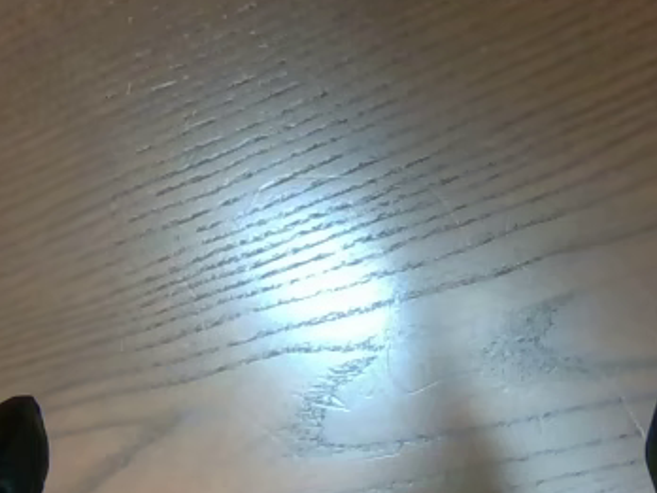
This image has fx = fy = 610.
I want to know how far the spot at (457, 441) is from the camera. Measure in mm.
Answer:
around 252 mm
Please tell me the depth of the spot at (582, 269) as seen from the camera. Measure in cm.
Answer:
around 21.2 cm
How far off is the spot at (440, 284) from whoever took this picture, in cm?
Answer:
around 21.8 cm
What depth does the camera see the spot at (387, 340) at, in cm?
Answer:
around 23.0 cm
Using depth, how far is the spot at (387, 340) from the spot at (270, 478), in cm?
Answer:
around 8.8 cm
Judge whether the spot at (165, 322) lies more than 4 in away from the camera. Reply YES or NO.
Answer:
YES
